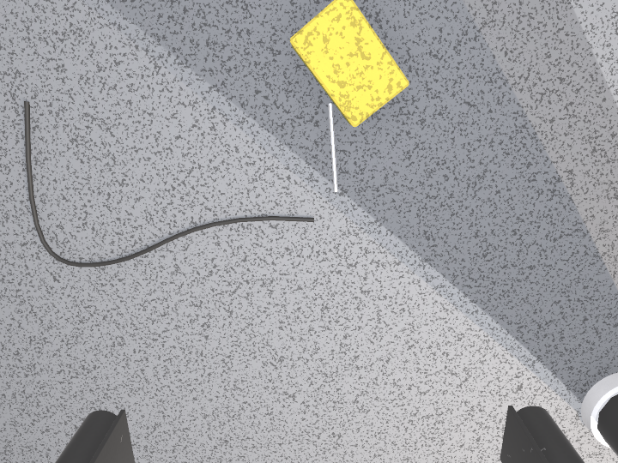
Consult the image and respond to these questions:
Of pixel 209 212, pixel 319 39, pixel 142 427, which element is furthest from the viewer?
pixel 142 427

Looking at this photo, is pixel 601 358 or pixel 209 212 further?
pixel 601 358

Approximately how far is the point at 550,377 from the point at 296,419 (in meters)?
0.283

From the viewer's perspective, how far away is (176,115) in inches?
15.44

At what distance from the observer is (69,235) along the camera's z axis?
0.427m

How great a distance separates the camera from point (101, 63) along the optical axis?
0.380 m

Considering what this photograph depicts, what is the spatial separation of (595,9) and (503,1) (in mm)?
78

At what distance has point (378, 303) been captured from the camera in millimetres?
445

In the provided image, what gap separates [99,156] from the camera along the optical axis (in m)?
0.404

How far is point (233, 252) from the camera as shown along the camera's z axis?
0.431 m

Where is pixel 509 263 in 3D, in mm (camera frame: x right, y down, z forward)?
(200, 32, 431)

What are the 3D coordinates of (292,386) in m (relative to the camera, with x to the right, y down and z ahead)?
(-0.018, 0.171, 0.476)

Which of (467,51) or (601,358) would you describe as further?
(601,358)

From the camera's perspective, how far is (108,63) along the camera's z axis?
1.246 ft

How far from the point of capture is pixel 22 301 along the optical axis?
449mm

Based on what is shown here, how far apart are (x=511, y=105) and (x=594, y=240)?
16.1 cm

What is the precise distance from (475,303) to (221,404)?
29.8 centimetres
